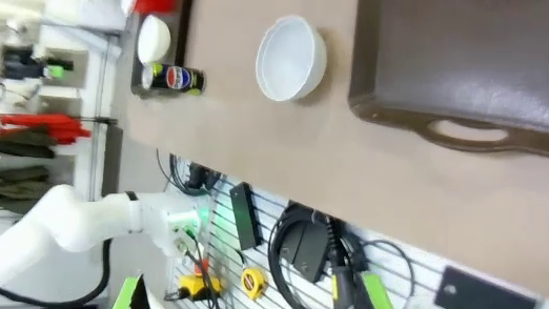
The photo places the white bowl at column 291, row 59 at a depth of 0.524 m.
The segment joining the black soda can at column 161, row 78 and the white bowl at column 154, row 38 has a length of 0.189 m.
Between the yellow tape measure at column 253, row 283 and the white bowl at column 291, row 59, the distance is 0.498 m.
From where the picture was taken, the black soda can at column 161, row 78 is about 0.681 m away.
